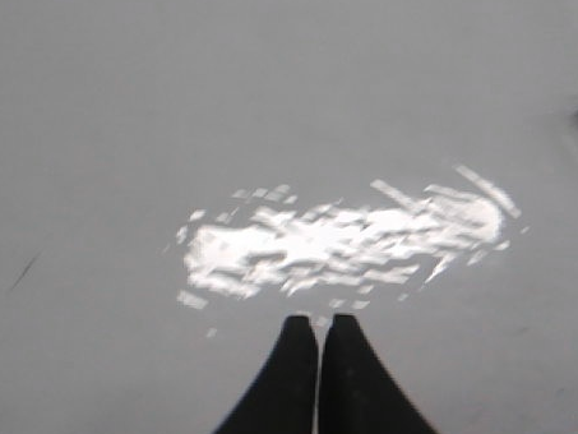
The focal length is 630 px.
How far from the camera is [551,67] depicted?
0.290 meters

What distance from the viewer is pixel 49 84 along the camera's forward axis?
0.259 meters

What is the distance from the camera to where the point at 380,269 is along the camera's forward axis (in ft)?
0.749

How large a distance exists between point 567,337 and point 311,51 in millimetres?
159

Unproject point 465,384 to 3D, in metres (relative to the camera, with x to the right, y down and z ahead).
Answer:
(0.059, 0.056, 0.212)

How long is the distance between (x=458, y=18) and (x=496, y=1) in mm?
27

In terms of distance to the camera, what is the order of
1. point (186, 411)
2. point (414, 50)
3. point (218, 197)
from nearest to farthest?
point (186, 411) → point (218, 197) → point (414, 50)

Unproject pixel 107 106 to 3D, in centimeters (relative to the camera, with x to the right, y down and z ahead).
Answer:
(-7.3, -4.4, 25.5)

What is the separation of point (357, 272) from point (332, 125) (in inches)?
2.60

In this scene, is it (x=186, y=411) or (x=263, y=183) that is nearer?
(x=186, y=411)

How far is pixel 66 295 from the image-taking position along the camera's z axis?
0.210 meters

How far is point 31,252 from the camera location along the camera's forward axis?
0.217m

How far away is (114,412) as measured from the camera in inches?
7.68

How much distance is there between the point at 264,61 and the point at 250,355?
13.2 cm

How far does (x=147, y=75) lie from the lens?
266 millimetres

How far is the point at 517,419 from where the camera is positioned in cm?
20.9

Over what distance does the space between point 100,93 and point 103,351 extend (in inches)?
4.29

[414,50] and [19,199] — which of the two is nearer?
[19,199]

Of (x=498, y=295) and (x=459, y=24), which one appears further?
(x=459, y=24)

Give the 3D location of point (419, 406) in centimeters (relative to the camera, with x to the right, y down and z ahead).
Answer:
(4.2, 6.1, 20.7)

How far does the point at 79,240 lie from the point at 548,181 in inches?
7.22

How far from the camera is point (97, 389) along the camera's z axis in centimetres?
19.7

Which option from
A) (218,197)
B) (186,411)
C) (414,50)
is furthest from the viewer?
(414,50)
